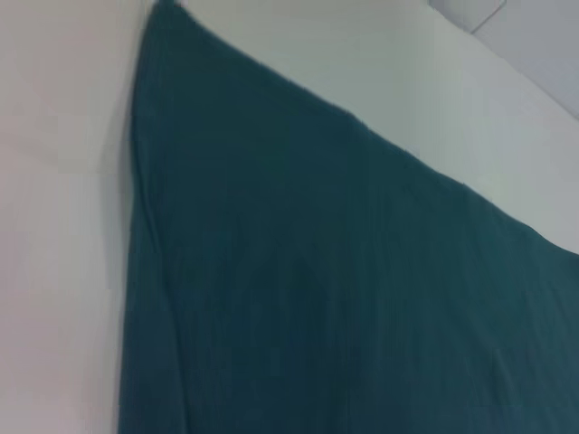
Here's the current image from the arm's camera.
At what distance from the camera does the point at x=527, y=319 appear? Spell it out.
forty-six centimetres
Distance from camera: which is greater, the teal fabric seen at x=344, y=299 or the point at x=567, y=353?
the point at x=567, y=353
Along the viewing direction, how far away is the point at x=213, y=266? Spell it out.
twenty-nine centimetres
